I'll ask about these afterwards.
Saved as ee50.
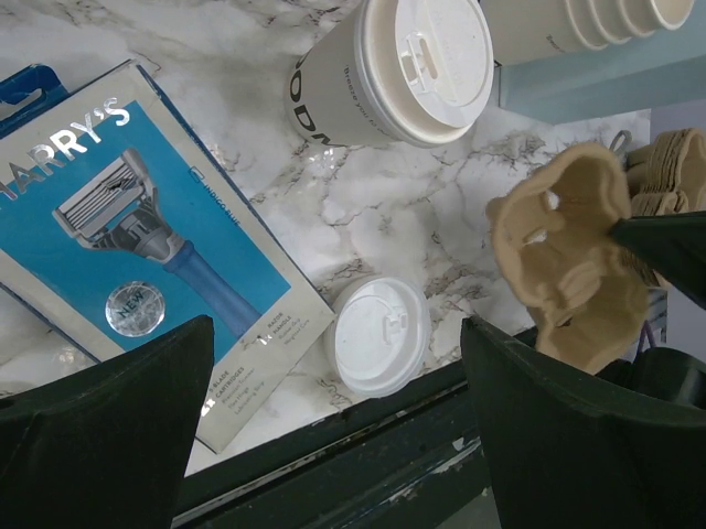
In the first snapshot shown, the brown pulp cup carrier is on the right.
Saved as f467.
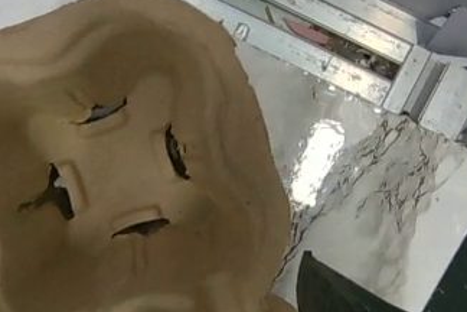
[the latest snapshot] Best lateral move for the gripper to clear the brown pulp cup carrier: right.
